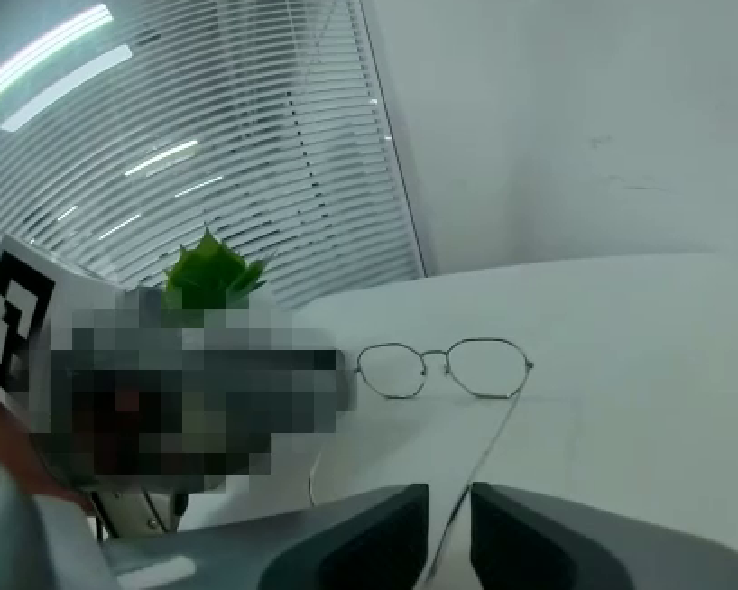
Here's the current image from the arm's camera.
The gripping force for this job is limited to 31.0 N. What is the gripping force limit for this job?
The gripping force limit is 31.0 N.

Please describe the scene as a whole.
A white surface stands beside a plain pale wall and a window covered by horizontal blinds. Thin-framed eyeglasses rest on the surface, with a green plant and a pixelated area to their left. Dark gripper jaws extend into the view from the bottom edge.

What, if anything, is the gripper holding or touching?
The gripper does not appear to be holding anything, although one thin temple arm of the eyeglasses extends between its jaws.

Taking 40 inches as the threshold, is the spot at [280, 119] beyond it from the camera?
No

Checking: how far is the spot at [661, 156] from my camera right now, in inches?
11.8 inches

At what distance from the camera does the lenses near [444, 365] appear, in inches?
9.6 inches

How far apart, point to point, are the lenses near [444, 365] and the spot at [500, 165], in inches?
21.7 inches

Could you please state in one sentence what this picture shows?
The picture shows a pair of thin-framed eyeglasses on a white surface, viewed from just behind the dark jaws of a gripper.

